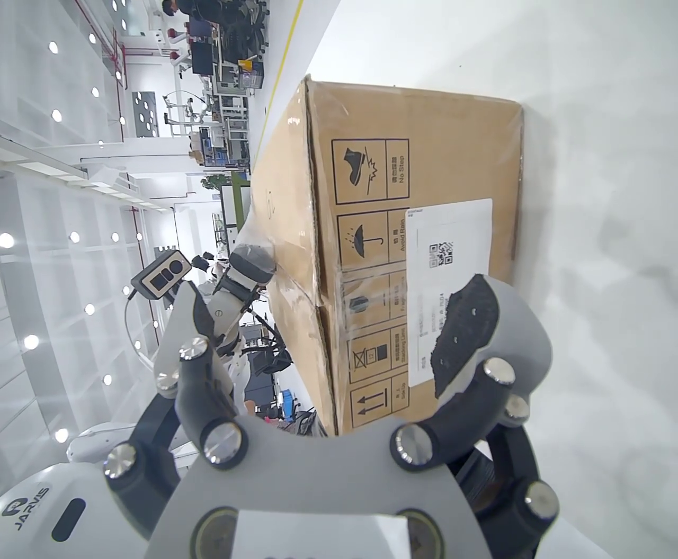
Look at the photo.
Report the depth value at pixel (445,215). [centimetres] No need to be exact. Somewhere near 16 cm.
Find the depth of pixel (141,428). [centimetres] No need to be exact. Around 7 cm.
Tell me how far into the scene pixel (230,396) sits, measured from the camera. [centimetres] No need to be exact. I'd estimate 8 cm.
Pixel (267,281): more than 80 cm from the lens or not? no
